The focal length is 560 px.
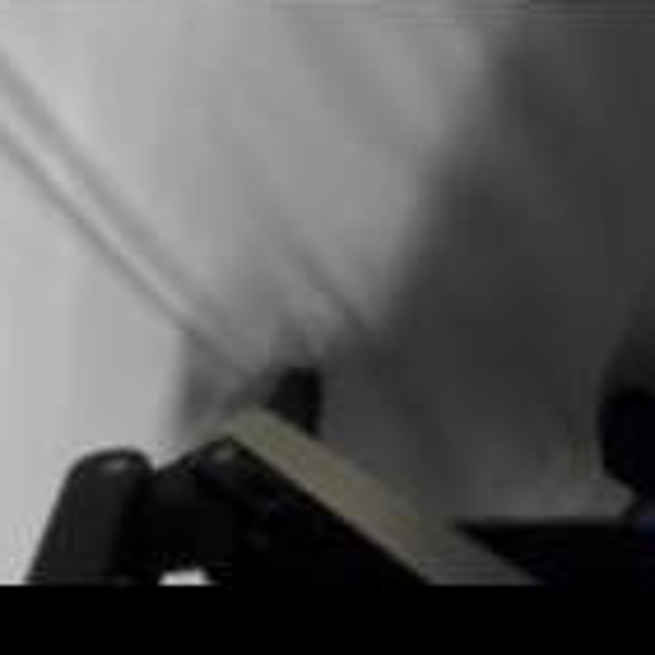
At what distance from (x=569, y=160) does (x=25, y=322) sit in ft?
0.456

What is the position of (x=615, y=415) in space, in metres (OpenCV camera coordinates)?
(0.068, 0.021, 0.132)

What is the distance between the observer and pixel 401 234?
128 mm

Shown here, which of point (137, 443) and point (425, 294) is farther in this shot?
point (137, 443)

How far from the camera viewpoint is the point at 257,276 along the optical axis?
13.6 cm

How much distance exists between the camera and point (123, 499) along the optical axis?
0.301ft

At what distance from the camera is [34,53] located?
12.6cm

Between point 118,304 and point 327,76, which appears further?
point 118,304

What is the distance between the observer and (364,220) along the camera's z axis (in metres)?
0.128

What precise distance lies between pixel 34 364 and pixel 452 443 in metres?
0.112

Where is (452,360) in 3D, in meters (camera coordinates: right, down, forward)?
(0.031, 0.008, 0.137)

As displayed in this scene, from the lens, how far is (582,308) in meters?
0.129

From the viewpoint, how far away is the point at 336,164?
125 mm

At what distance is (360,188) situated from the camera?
0.126m

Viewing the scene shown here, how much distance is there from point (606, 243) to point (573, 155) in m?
0.021

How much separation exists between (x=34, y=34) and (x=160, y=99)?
0.031m

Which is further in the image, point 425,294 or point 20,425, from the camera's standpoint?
point 20,425
